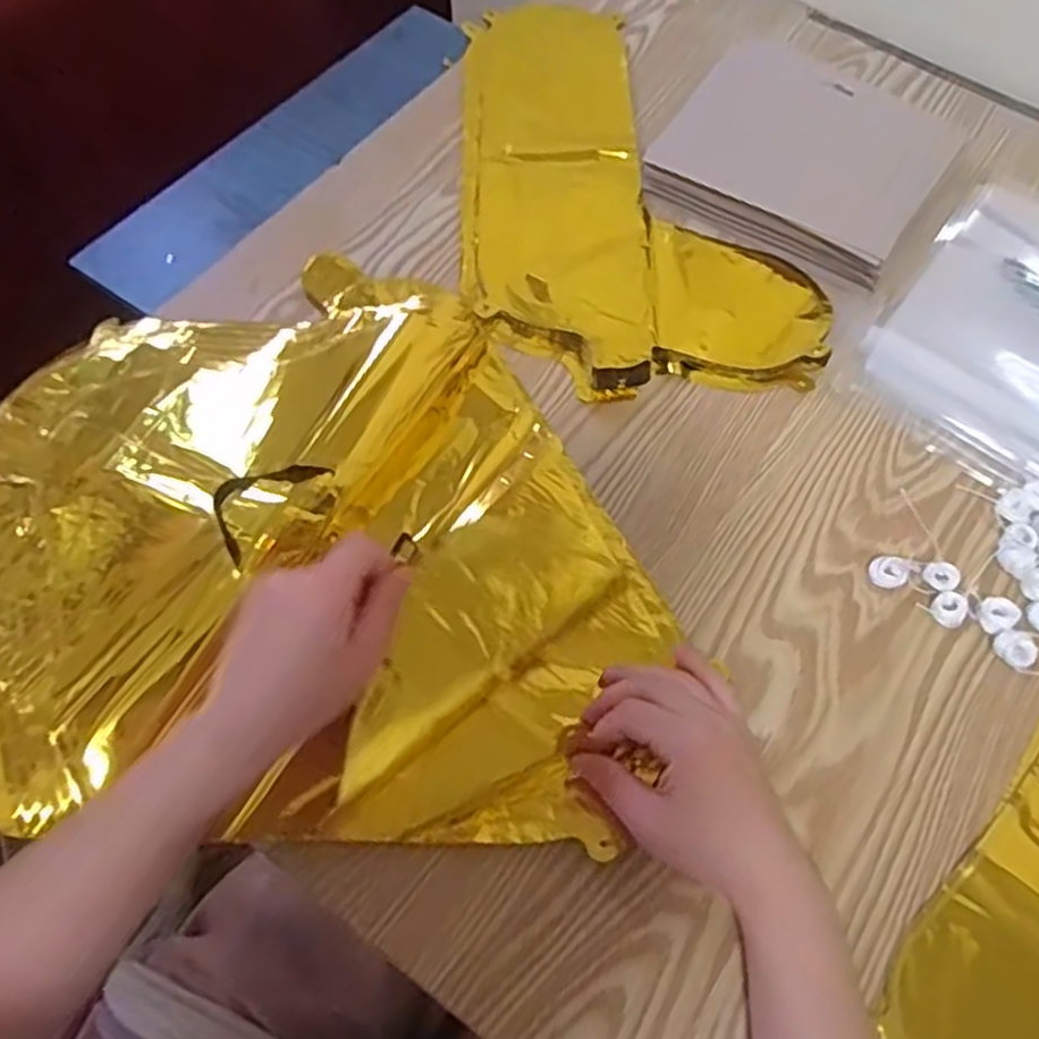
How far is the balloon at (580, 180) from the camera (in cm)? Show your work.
Edge pixels: (487, 15), (769, 387)
Actual size ≈ 35.6 cm
Apparent size = √((769 − 487)² + (387 − 15)²) = 467 px
Focal length ≈ 810 px
Distance = focal length × actual size ÷ apparent size = 810 × 35.6 ÷ 467 = 61.7 cm
